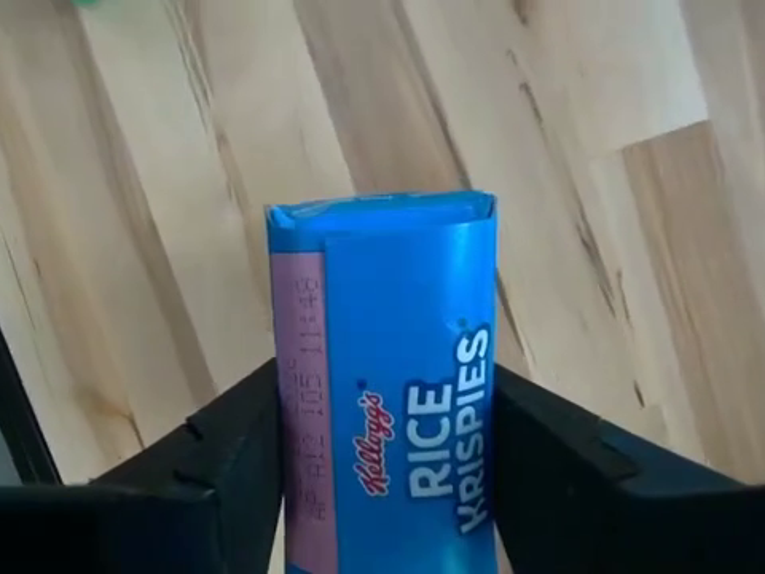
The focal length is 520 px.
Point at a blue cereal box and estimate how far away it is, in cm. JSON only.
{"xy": [383, 257], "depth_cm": 7.4}
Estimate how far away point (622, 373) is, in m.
0.206
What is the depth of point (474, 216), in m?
0.075
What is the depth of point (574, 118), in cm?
19.5
